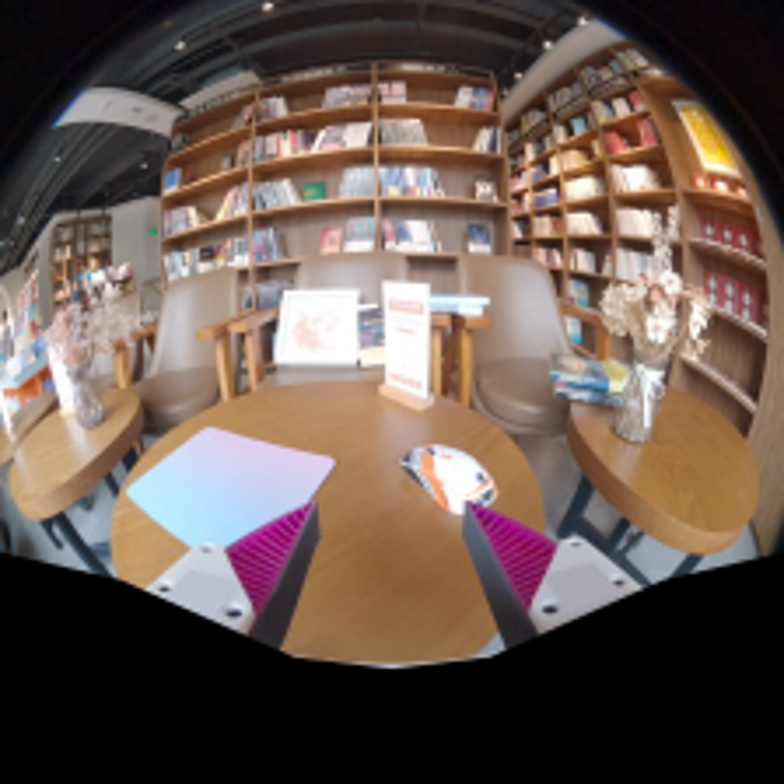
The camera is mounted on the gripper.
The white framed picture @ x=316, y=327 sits 105.0 cm from the camera.
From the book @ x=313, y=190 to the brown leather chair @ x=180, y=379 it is 158.2 cm.
